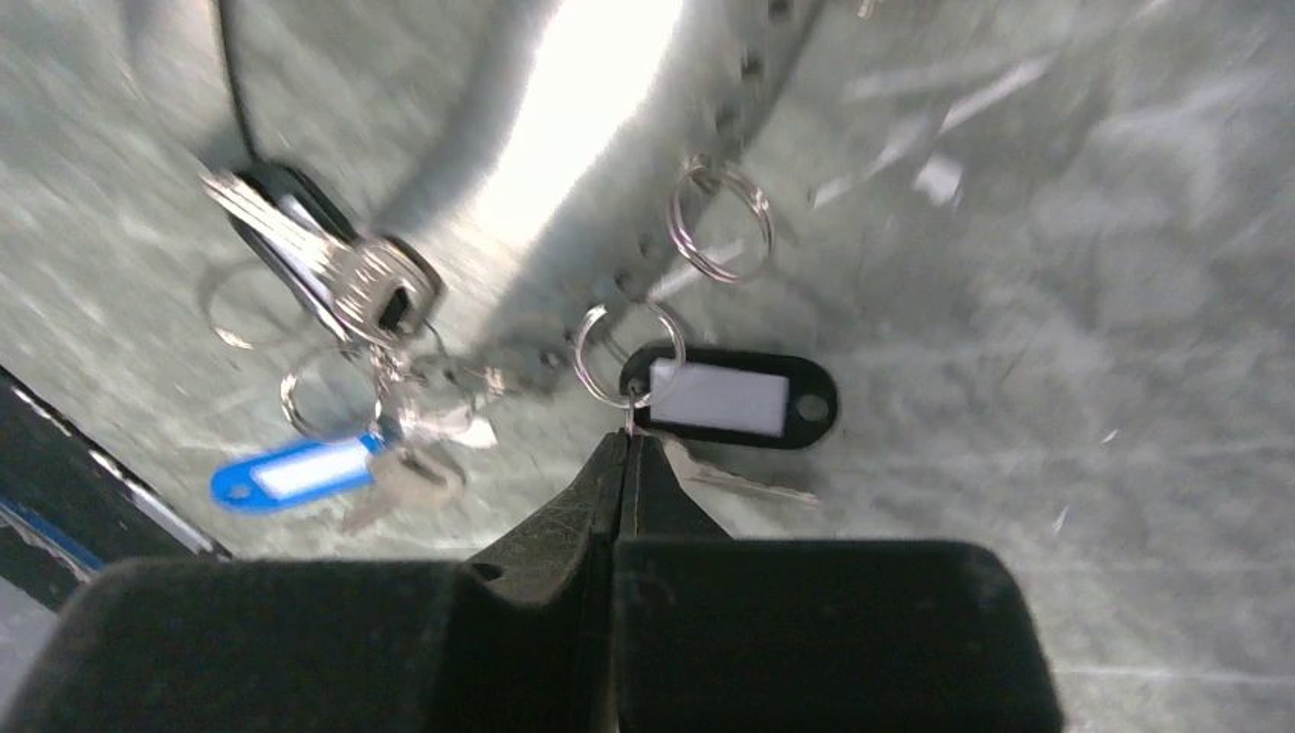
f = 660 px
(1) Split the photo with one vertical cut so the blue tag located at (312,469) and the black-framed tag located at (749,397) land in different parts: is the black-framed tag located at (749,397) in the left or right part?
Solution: right
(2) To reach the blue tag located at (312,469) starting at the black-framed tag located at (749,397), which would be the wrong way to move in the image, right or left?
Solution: right
